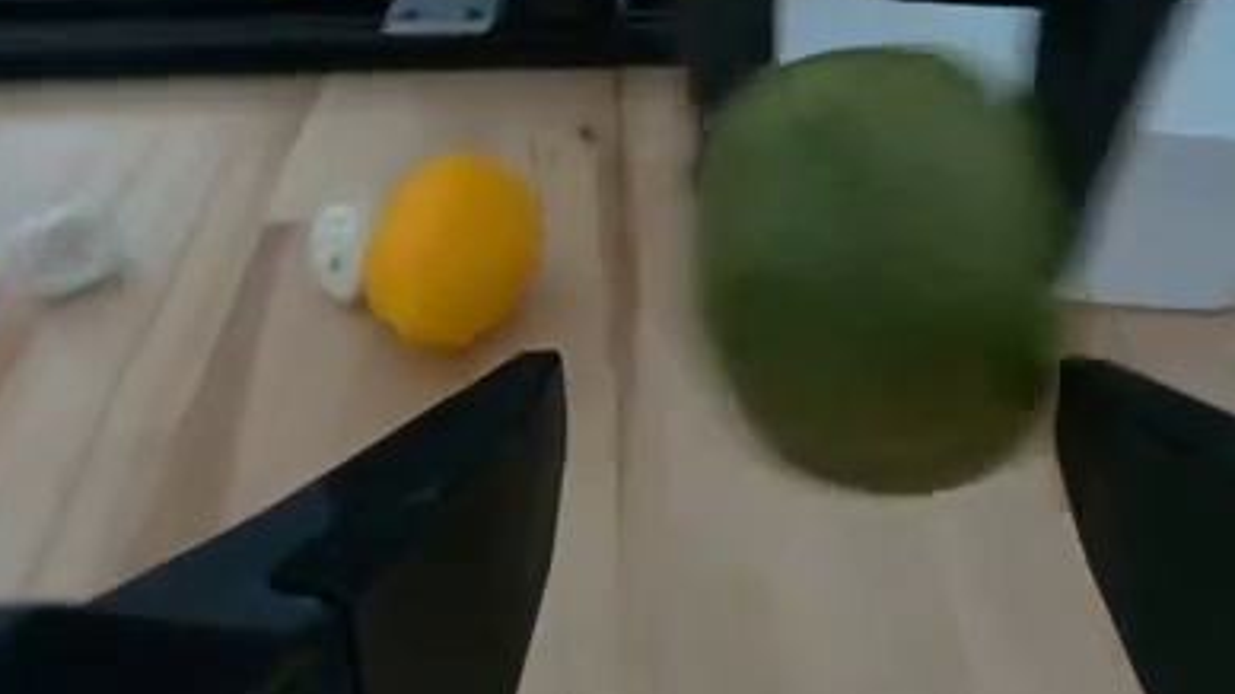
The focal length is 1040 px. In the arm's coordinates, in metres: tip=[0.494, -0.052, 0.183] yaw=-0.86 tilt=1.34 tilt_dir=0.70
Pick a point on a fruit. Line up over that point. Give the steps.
Fruit: at (886, 269)
Going straight down, the gripper lands at: (831, 408)
Offset right in the picture ≈ 0.003 m
Offset up in the picture ≈ -0.003 m
Picture right, in the arm's axes = (cos(yaw), sin(yaw)) = (cos(-0.86), sin(-0.86)) = (0.652, -0.758)
Picture up, in the arm's axes = (-sin(yaw), cos(yaw)) = (0.758, 0.652)
Move = offset right · picture right + offset up · picture up = 0.003 · (0.652, -0.758) + (-0.003) · (0.758, 0.652) = (0.000, -0.004) m
New position = tip + move = (0.494, -0.052) + (0.000, -0.004) = (0.494, -0.056) m
Distance to move = √(0.000² + (-0.004)²) = 0.004 m
Lined up before the move (within 0.02 m)? 0.004 < 0.02, so yes
